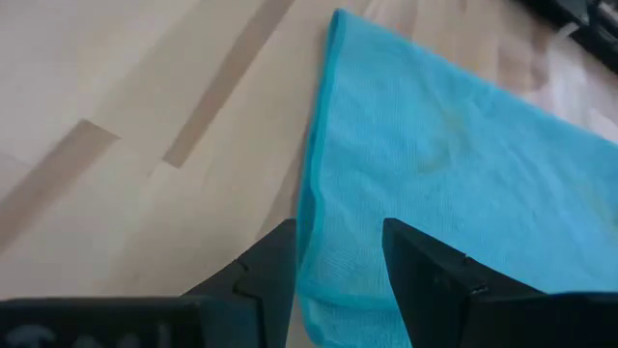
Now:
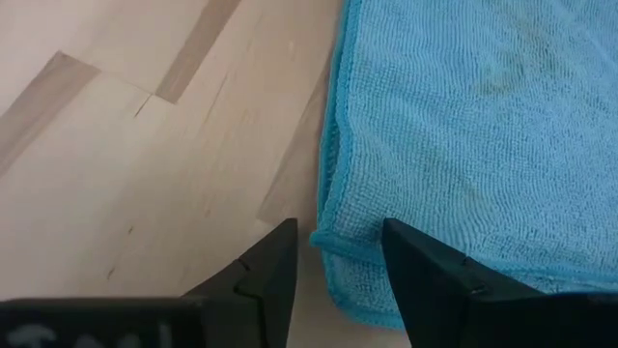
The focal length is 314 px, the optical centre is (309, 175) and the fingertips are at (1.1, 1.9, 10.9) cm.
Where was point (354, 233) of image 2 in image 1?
[326, 281]
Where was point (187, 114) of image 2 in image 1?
[189, 177]
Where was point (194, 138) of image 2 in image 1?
[193, 199]
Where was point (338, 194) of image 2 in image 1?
[314, 249]
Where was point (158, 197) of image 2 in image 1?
[162, 249]
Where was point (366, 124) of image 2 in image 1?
[333, 192]
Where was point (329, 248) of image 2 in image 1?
[306, 293]
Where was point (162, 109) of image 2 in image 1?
[168, 173]
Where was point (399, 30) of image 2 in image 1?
[359, 119]
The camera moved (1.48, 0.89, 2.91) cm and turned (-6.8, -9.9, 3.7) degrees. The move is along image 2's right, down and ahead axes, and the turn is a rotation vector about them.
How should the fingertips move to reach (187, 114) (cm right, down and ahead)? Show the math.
Match in image 1: (189, 177)
Lens distortion: small
With the camera's turn undone = (189, 177) rotated by (6.8, 9.9, -3.7) degrees = (247, 146)
Parallax in x = 247 − 187 = 60 px
Pixels from centre = 247 − 309 = -62 px
Depth = (focal length × move right − pixels from centre × move ahead) / parallax = (314 × 1.48 − (-62) × 2.91) / 60 = (464.72 − (-180.42)) / 60 = 645.14 / 60 = 10.8 cm
Right of the camera = (x − centre x) × depth / focal length = (187 − 309) × 10.8 / 314 = -4.2 cm
Down from the camera = (y − centre y) × depth / focal length = (114 − 175) × 10.8 / 314 = -2.1 cm
From the fingertips = (right, down, depth) − fingertips = (-4.2, -2.1, 10.8) − (1.1, 1.9, 10.9) = (-5.3, -4.0, -0.1) cm
Between the fingers? no
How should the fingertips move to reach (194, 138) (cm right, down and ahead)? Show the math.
Match in image 1: (193, 199)
Lens distortion: small
With the camera's turn undone = (193, 199) rotated by (6.8, 9.9, -3.7) degrees = (252, 167)
Parallax in x = 252 − 194 = 58 px
Pixels from centre = 252 − 309 = -57 px
Depth = (focal length × move right − pixels from centre × move ahead) / parallax = (314 × 1.48 − (-57) × 2.91) / 58 = (464.72 − (-165.87)) / 58 = 630.59 / 58 = 10.9 cm
Right of the camera = (x − centre x) × depth / focal length = (194 − 309) × 10.9 / 314 = -4.0 cm
Down from the camera = (y − centre y) × depth / focal length = (138 − 175) × 10.9 / 314 = -1.3 cm
From the fingertips = (right, down, depth) − fingertips = (-4.0, -1.3, 10.9) − (1.1, 1.9, 10.9) = (-5.1, -3.2, 0.0) cm
Between the fingers? no
